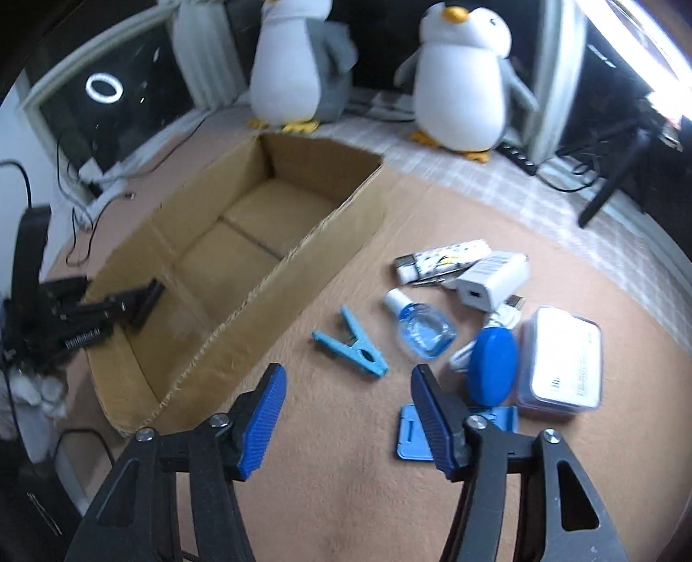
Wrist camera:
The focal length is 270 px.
Question: distance camera the point at (x=414, y=291)
Give it in centimetres.
Answer: 19.7 centimeters

Question: For this image, is the camera closer to the point at (x=309, y=248) or not, when compared with the point at (x=398, y=353)? True or false?
Answer: true

Question: Taking the point at (x=364, y=244) as the closer one, how much farther is the point at (x=204, y=138)? Give it in centimetres.
Answer: 18.3 centimeters

Question: Report the depth value at the point at (x=223, y=349). Give it in centimetres.
Answer: 13.1 centimeters

Question: Estimate, in the real 3D scene, the distance from the point at (x=309, y=248) to the point at (x=204, y=138). Give it in centimetres.
Answer: 47.2 centimeters

Question: Please give distance of the point at (x=364, y=244) from the point at (x=414, y=291). Give it in centimetres.
Answer: 6.0 centimeters

Question: Could you estimate how far the point at (x=400, y=477) is from the camera? Give it in centimetres.
Answer: 13.7 centimeters

Question: dist the point at (x=400, y=477) to the point at (x=398, y=353)? Give it in centimetres.
Answer: 8.3 centimeters

